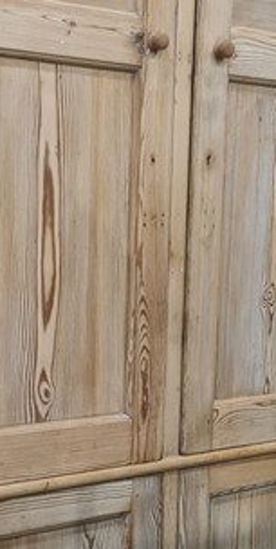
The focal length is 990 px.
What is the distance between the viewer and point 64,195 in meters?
1.85

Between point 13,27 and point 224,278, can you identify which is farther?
point 224,278

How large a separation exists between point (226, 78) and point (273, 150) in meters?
0.20

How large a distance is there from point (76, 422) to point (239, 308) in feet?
1.53

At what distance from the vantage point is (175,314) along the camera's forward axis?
6.62 ft

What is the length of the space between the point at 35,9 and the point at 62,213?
0.36m

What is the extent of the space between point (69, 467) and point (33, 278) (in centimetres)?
37

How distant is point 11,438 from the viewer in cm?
180

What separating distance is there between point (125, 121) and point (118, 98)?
0.05m

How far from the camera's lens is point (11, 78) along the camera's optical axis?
1.78 m

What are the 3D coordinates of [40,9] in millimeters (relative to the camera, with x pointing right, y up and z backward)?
(-173, 467, -1788)

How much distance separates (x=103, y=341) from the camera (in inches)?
75.8

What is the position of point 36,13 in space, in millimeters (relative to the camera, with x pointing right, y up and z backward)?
(-179, 460, -1785)

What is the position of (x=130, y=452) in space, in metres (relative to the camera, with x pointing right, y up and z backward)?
(-0.01, -0.36, -1.97)

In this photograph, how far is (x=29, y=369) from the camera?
183cm

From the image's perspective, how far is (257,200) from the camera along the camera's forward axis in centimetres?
215

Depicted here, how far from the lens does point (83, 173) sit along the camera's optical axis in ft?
6.15

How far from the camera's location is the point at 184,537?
207 cm

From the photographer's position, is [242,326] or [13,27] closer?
[13,27]

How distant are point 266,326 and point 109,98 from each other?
0.63 meters
